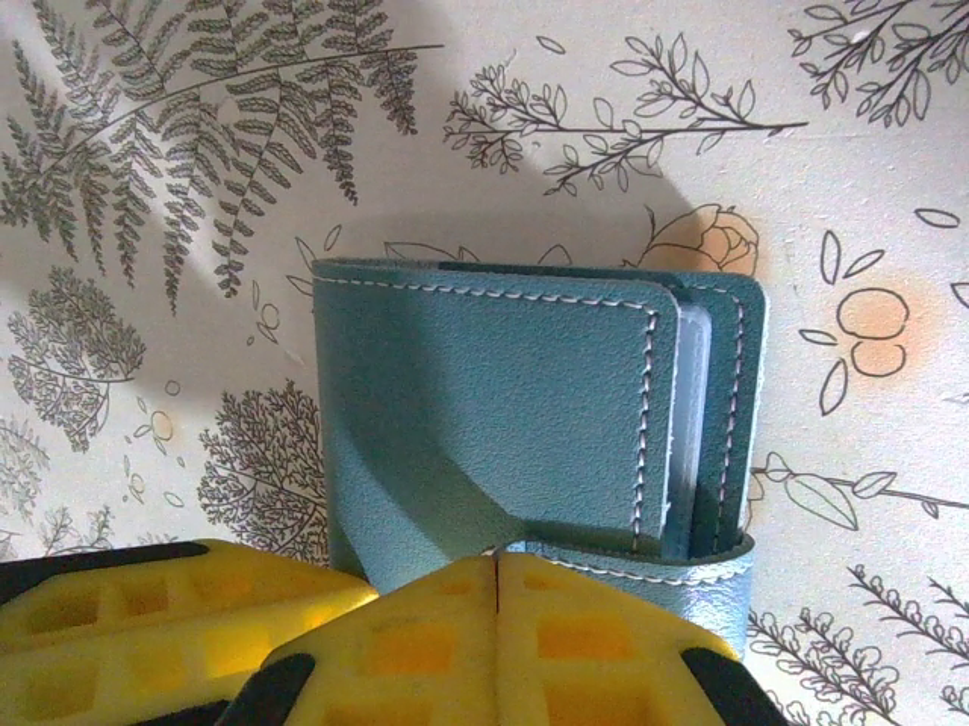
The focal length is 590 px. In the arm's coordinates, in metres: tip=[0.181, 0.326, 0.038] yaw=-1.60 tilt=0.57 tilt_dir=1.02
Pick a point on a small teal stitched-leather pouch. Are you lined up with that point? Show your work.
Small teal stitched-leather pouch: at (556, 415)
Spot straight below the gripper: (519, 563)
Gap right in the picture ≈ 0.007 m
Gap up in the picture ≈ 0.027 m
Picture right, in the arm's axes = (cos(yaw), sin(yaw)) = (cos(-1.60), sin(-1.60)) = (-0.029, -1.000)
Picture up, in the arm's axes = (-sin(yaw), cos(yaw)) = (1.000, -0.029)
Move = gap right * picture right + gap up * picture up = 0.007 * (-0.029, -1.000) + 0.027 * (1.000, -0.029) = (0.027, -0.008) m
New position = tip + move = (0.181, 0.326) + (0.027, -0.008) = (0.208, 0.318) m
Distance to move = sqrt(0.027^2 + (-0.008)^2) = 0.028 m
Lined up (within 0.02 m)? 0.028 >= 0.02, so no
